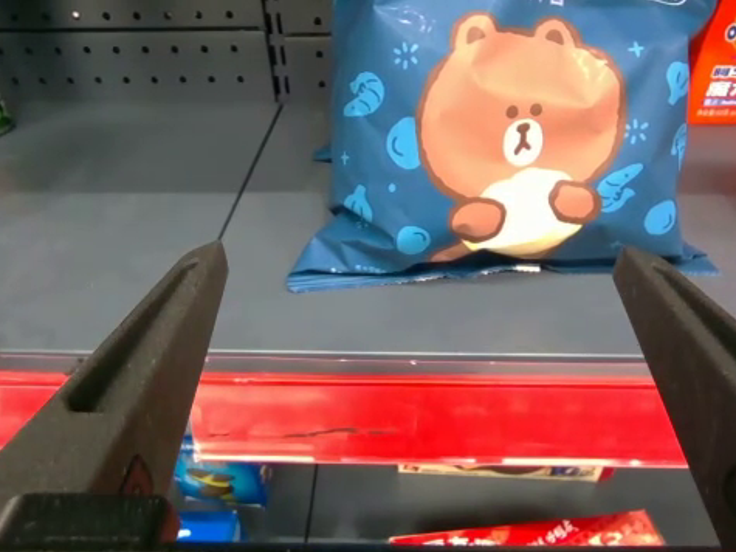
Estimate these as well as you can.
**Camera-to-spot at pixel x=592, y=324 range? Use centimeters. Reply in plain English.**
22.7 cm or so.

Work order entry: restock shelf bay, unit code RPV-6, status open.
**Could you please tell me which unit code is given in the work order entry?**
Unit code RPV-6

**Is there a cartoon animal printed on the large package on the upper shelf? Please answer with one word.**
Yes

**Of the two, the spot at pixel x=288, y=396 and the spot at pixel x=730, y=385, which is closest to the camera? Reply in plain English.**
That would be the spot at pixel x=730, y=385.

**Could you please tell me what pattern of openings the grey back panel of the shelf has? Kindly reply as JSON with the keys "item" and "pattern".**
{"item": "grey back panel", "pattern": "rows of small round holes"}

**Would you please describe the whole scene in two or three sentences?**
The photo shows grey store-style shelving, seen between the two dark jaws of a gripper. A blue bag with a cartoon bear stands on the upper shelf, with part of an orange-red package at the right edge. Below the shelf's red front strip, several colourful packages sit on a lower shelf.

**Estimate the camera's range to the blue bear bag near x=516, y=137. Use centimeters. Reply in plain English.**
It's 20.6 cm away.

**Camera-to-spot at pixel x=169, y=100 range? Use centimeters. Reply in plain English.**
Approximately 46.6 cm.

